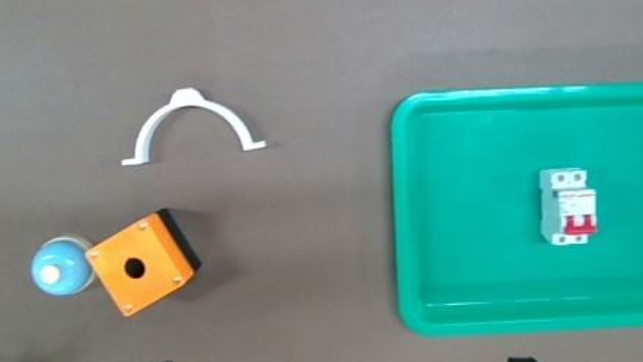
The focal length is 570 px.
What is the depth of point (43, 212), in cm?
61.6
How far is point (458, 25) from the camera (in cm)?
60.3
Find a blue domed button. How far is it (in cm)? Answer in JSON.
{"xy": [61, 272], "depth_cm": 58.3}
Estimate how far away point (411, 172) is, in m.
0.605
